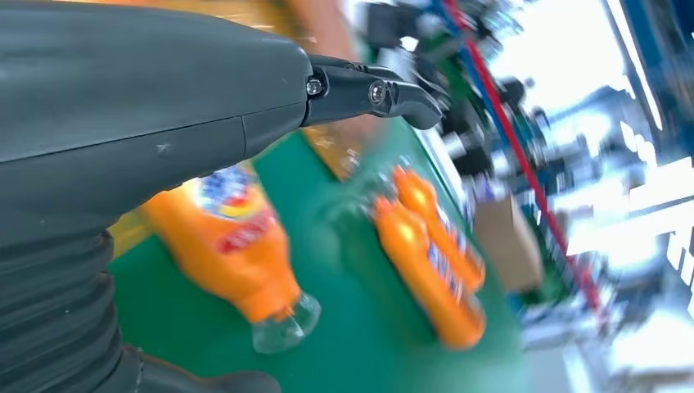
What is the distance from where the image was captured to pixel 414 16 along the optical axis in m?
0.872

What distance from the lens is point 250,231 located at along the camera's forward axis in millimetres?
254

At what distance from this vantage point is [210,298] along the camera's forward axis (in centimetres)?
28.9
